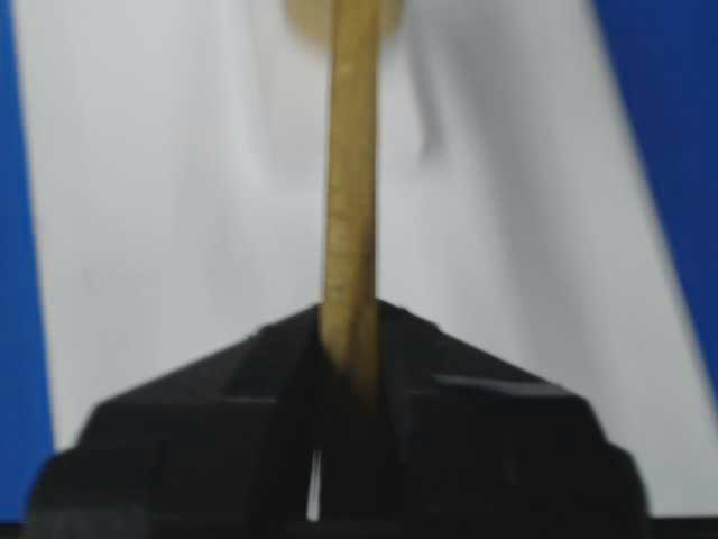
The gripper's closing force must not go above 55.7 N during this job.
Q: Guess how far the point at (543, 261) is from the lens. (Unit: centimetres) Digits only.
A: 28.8
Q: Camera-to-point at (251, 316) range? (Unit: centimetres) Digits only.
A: 27.3
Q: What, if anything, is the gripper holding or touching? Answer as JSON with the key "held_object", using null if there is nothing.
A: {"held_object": "thin wooden stick"}
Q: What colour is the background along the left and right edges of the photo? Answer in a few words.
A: Deep blue
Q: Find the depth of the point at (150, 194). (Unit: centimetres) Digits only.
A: 28.6
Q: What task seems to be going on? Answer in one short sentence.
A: The robot seems to be holding or moving a thin wooden stick over a white surface.
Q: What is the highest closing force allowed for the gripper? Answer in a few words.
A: 55.7 N
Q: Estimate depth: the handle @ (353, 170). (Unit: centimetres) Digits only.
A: 13.5
